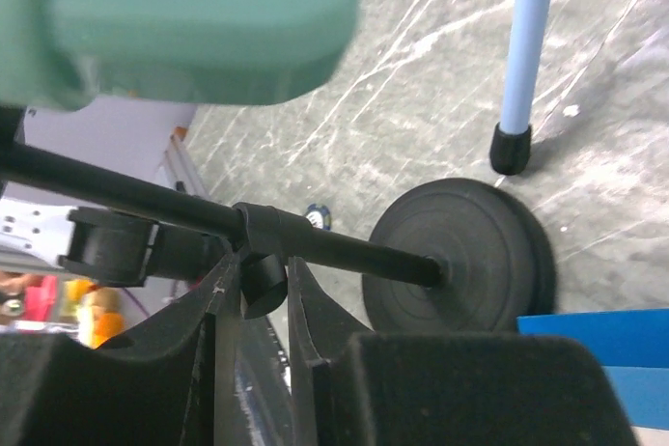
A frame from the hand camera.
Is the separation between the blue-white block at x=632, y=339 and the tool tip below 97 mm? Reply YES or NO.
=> NO.
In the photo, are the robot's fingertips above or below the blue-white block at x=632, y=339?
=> Above.
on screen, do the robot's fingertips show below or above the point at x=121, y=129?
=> Below.
